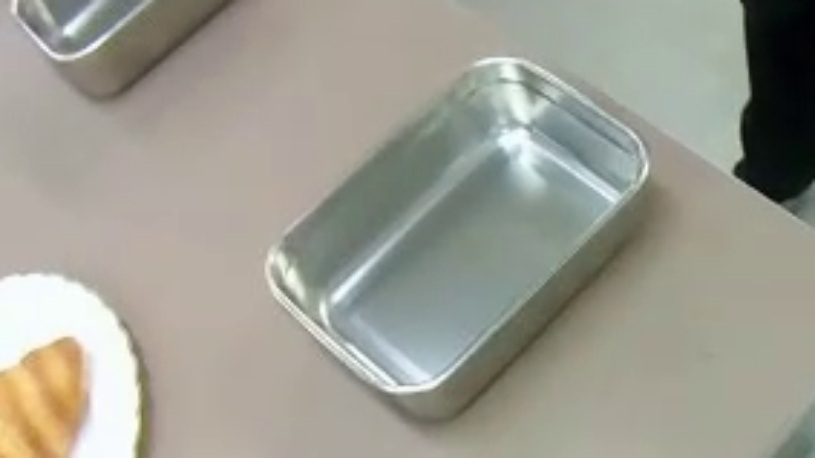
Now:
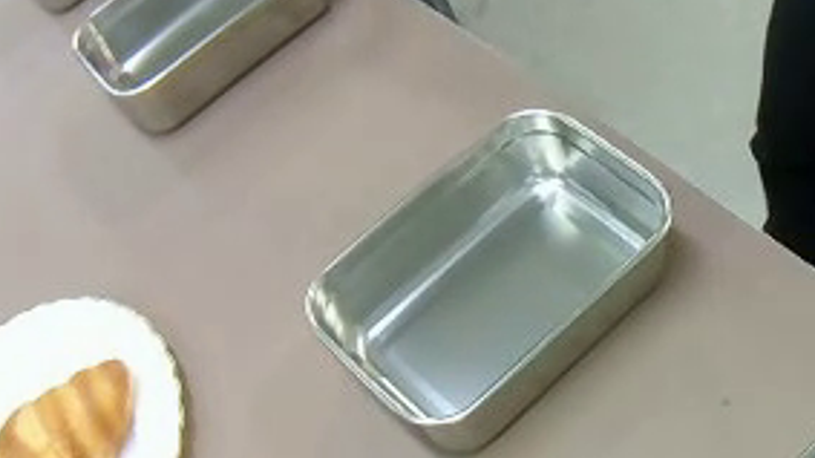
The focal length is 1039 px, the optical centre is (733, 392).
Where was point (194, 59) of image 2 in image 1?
[139, 18]
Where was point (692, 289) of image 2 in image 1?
[669, 241]
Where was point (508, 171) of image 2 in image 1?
[472, 123]
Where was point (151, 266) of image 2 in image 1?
[100, 237]
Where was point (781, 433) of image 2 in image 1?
[770, 389]
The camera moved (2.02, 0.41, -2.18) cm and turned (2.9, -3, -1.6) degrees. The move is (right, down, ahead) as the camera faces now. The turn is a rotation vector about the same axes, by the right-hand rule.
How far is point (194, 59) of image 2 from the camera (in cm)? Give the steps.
In image 1: (139, 18)
Lens distortion: too large to triangulate
Estimated depth ≈ 62.0 cm
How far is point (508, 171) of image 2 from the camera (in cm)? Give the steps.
In image 1: (472, 123)
Lens distortion: too large to triangulate
Estimated depth ≈ 59.3 cm
